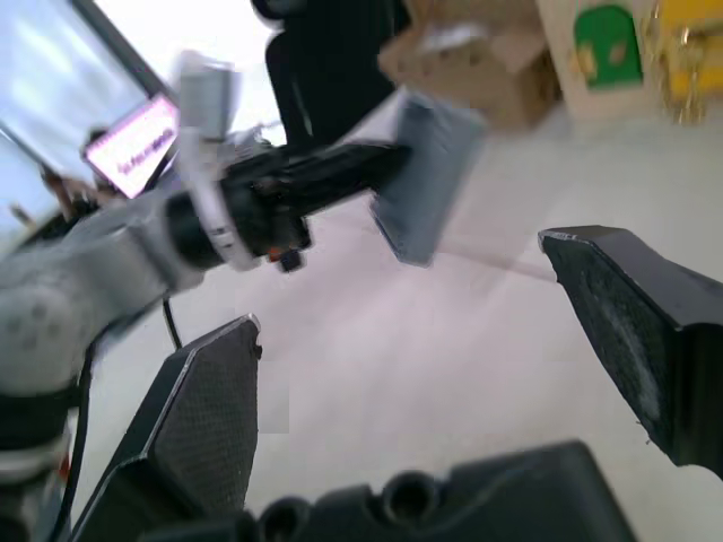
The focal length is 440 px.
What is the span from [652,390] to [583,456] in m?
0.031

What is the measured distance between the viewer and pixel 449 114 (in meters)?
0.228

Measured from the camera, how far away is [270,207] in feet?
0.824

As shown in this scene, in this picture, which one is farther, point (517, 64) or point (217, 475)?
point (517, 64)

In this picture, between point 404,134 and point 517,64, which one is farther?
point 517,64

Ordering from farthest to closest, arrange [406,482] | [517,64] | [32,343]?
1. [517,64]
2. [32,343]
3. [406,482]

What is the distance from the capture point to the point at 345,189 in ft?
0.828

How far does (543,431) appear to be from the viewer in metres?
0.236

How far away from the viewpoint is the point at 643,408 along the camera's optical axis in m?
0.073

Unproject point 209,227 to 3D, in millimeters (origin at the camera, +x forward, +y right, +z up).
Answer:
(247, -85, 23)

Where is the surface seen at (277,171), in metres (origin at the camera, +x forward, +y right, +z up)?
(0.249, -0.048, 0.054)

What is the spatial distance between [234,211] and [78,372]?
12.7 cm

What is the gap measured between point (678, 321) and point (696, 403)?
1.3 cm

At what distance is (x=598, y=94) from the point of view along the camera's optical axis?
38.5 centimetres

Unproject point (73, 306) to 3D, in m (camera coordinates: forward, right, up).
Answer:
(0.234, -0.154, -0.020)

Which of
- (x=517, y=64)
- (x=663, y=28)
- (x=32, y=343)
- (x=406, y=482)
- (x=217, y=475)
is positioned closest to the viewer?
(x=406, y=482)

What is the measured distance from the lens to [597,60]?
1.200ft

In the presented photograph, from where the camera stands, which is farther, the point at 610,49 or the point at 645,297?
the point at 610,49

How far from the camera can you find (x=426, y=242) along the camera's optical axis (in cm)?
25.1

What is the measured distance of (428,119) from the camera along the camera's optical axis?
235mm

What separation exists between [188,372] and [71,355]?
207 millimetres

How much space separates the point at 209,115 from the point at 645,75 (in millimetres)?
328

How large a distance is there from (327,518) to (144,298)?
0.786 feet
